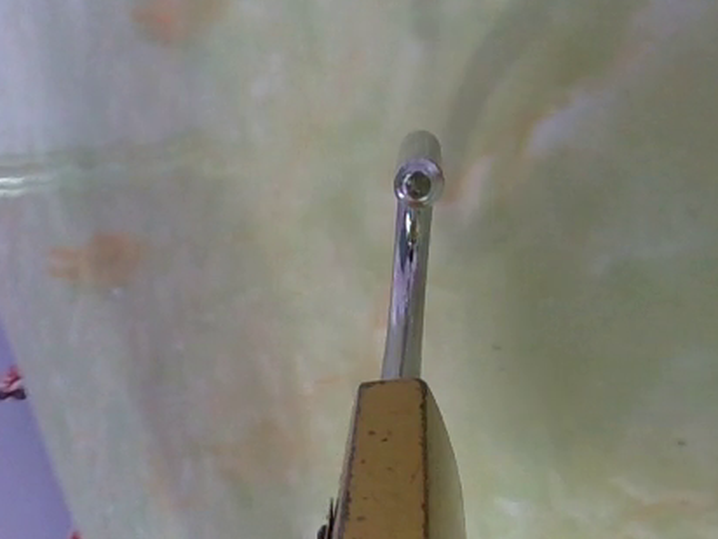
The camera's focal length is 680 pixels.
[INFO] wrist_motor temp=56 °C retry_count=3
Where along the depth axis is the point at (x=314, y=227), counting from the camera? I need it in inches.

roughly 6.7 inches

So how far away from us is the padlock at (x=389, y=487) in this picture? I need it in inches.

roughly 2.8 inches

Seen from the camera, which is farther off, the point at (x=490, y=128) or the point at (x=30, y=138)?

the point at (x=30, y=138)

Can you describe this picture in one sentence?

A worn yellowish object with a shiny metal bar, which looks like a padlock, is seen close up over a pale green, marble-patterned surface.

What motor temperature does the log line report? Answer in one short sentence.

The log line reports a motor temperature of 56 °C.

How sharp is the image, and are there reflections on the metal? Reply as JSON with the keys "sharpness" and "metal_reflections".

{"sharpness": "somewhat soft", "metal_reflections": true}

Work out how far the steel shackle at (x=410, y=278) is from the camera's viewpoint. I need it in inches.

roughly 4.7 inches

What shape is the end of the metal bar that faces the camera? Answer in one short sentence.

The end facing the camera is round.

